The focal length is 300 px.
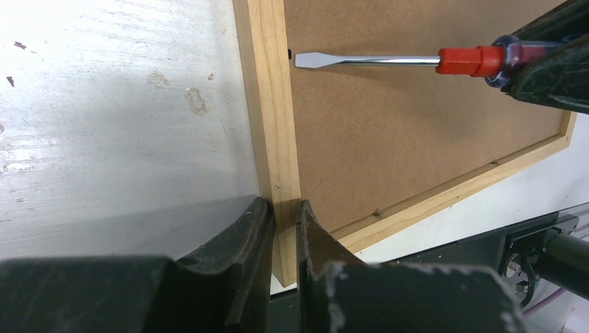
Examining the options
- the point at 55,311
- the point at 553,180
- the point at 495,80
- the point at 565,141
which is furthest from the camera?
the point at 553,180

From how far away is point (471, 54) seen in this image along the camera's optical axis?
0.400 ft

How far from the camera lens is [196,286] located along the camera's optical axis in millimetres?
44

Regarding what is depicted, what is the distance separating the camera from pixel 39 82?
9.8cm

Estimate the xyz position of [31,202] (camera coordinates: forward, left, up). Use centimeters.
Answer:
(10.6, 9.3, -1.1)

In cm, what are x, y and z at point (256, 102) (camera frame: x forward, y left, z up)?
(12.8, 1.5, 2.9)

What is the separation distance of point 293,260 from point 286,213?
29mm

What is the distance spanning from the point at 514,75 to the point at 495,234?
0.245 m

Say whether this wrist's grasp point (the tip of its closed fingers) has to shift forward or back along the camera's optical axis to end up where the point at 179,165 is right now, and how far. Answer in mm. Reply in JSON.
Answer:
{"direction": "back", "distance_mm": 21}

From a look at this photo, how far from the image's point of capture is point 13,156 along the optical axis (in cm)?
10.0

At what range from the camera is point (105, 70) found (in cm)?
10.6

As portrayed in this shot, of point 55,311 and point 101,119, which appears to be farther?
point 101,119

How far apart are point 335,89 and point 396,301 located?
0.136 meters

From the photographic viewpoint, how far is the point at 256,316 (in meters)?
0.090

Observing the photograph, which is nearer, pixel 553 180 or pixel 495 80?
pixel 495 80

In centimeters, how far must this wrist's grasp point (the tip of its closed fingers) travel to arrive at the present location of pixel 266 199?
0.9

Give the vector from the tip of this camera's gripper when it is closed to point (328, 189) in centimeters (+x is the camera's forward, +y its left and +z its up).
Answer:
(2.0, -2.5, 0.6)

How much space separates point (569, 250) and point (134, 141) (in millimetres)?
450

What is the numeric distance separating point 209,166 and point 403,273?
115 mm

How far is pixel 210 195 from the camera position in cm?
14.0

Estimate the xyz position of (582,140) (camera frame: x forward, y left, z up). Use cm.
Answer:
(35.6, -34.7, 3.6)

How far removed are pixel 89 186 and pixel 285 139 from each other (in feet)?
0.262

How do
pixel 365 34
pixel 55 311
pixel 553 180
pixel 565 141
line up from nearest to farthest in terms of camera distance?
pixel 55 311
pixel 365 34
pixel 565 141
pixel 553 180

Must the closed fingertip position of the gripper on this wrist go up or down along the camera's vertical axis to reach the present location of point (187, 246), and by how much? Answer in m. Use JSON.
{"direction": "down", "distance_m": 0.019}

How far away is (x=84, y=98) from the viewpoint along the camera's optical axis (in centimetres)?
10.5

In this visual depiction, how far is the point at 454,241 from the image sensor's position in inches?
10.57

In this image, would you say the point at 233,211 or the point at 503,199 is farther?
the point at 503,199
